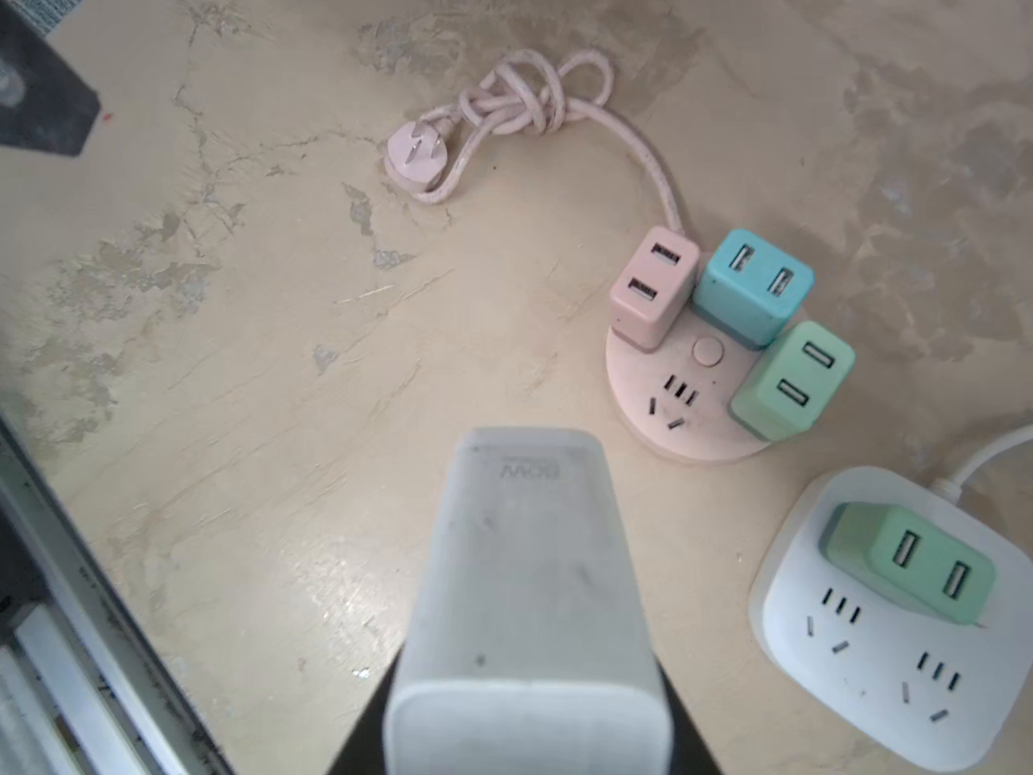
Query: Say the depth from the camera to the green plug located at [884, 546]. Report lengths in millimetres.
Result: Looks like 197 mm.
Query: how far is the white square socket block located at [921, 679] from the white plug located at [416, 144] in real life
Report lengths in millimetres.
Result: Estimated: 351 mm.
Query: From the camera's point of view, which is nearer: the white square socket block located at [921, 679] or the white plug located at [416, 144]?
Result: The white square socket block.
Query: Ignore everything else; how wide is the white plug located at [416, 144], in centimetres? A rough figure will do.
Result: Around 4 cm across.
